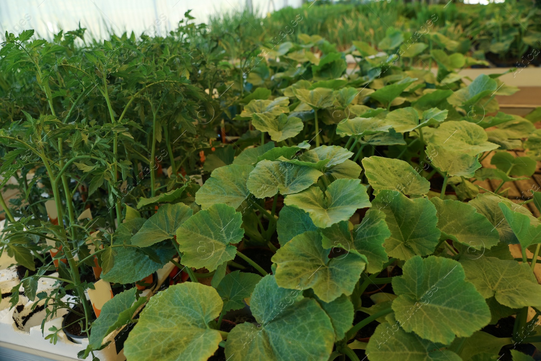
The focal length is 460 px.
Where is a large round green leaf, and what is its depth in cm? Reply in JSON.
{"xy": [438, 300], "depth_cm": 46.8}
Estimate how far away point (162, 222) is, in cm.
58.5
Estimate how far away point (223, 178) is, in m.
0.621
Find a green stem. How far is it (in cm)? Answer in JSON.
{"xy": [367, 322], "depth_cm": 52.2}
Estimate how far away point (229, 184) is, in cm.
61.8
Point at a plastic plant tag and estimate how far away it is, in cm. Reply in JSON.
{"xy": [100, 295], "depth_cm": 57.7}
